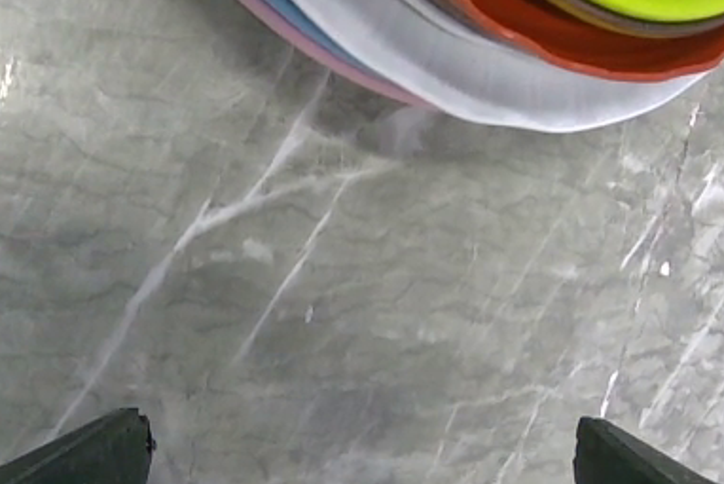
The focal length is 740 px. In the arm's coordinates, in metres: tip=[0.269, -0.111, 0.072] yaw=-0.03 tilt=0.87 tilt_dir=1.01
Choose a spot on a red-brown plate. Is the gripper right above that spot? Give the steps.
Red-brown plate: pixel (580, 50)
Going straight down, the gripper lands at: (250, 374)
Offset right in the picture: about 0.040 m
Offset up in the picture: about 0.075 m
Picture right, in the arm's axes = (cos(yaw), sin(yaw)) = (cos(-0.03), sin(-0.03)) = (1.000, -0.030)
Picture up, in the arm's axes = (-sin(yaw), cos(yaw)) = (0.030, 1.000)
Move = offset right * picture right + offset up * picture up = 0.040 * (1.000, -0.030) + 0.075 * (0.030, 1.000) = (0.042, 0.074) m
Goal = tip + move = (0.269, -0.111) + (0.042, 0.074) = (0.311, -0.037) m
Distance to move = sqrt(0.042^2 + 0.074^2) = 0.085 m
Lined up (within 0.02 m)? 0.085 >= 0.02, so no
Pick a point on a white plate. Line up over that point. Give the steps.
White plate: pixel (412, 44)
Going straight down, the gripper lands at: (250, 374)
Offset right in the picture: about 0.017 m
Offset up in the picture: about 0.079 m
Picture right, in the arm's axes = (cos(yaw), sin(yaw)) = (cos(-0.03), sin(-0.03)) = (1.000, -0.030)
Picture up, in the arm's axes = (-sin(yaw), cos(yaw)) = (0.030, 1.000)
Move = offset right * picture right + offset up * picture up = 0.017 * (1.000, -0.030) + 0.079 * (0.030, 1.000) = (0.019, 0.078) m
Goal = tip + move = (0.269, -0.111) + (0.019, 0.078) = (0.288, -0.033) m
Distance to move = sqrt(0.019^2 + 0.078^2) = 0.080 m
Already lined up (within 0.02 m)? 0.080 >= 0.02, so no
